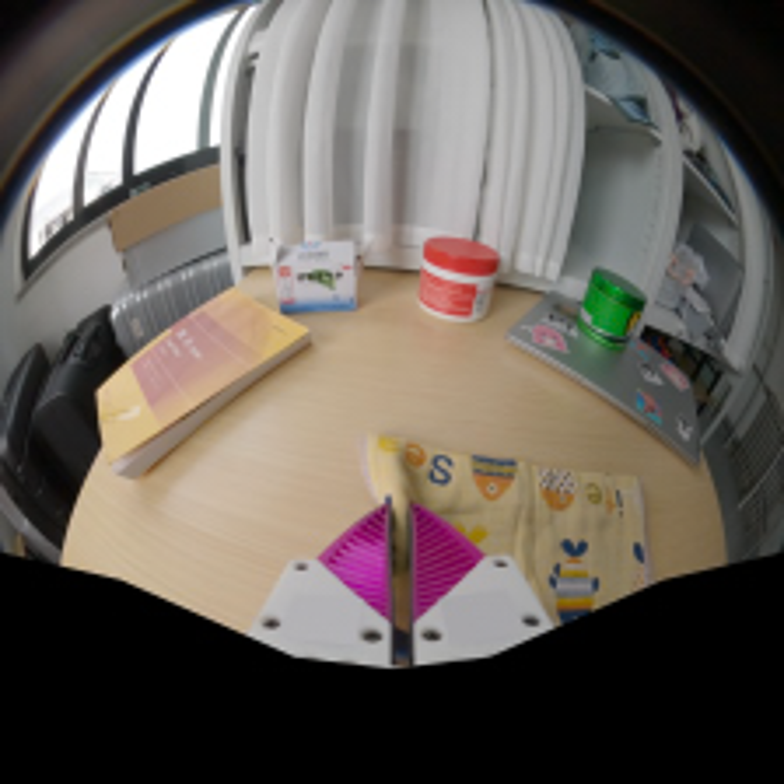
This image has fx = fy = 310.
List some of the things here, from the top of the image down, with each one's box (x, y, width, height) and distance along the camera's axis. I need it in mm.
1. white jar with red lid: [420, 238, 80, 84], 326 mm
2. white small box: [273, 242, 84, 73], 338 mm
3. gray suitcase: [112, 252, 122, 105], 515 mm
4. green jar: [578, 270, 70, 80], 310 mm
5. yellow thick book: [98, 287, 214, 193], 243 mm
6. gray laptop: [508, 294, 192, 172], 294 mm
7. yellow patterned cloth: [364, 434, 287, 189], 166 mm

